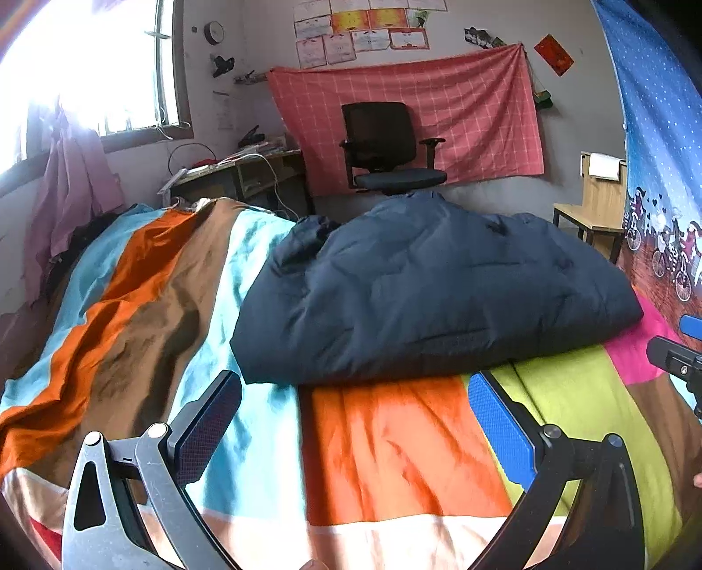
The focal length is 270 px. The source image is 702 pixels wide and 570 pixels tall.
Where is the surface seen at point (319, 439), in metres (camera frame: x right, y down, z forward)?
(-0.034, 0.147, 0.247)

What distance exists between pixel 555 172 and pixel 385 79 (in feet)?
4.903

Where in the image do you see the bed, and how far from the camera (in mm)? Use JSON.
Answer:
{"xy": [395, 452], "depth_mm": 219}

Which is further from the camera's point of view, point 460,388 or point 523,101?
point 523,101

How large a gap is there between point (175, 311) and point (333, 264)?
1.037ft

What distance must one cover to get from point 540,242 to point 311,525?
38.3 centimetres

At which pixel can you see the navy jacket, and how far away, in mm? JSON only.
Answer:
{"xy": [430, 290], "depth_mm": 235}

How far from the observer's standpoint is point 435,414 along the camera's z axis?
0.762 ft

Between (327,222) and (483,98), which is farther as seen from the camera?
(483,98)

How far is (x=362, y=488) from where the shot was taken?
200mm

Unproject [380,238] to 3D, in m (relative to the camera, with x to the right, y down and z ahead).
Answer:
(0.030, -0.061, 0.287)

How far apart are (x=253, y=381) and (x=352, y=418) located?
0.371 ft

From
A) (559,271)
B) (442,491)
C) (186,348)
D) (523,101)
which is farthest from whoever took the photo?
(523,101)

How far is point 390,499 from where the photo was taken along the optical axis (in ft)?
0.597

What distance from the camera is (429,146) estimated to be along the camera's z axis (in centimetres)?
140.1

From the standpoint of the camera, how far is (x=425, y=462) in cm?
20.0

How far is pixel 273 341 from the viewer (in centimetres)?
25.0

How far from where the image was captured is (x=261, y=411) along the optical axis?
0.267m

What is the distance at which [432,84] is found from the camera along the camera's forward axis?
135.5cm
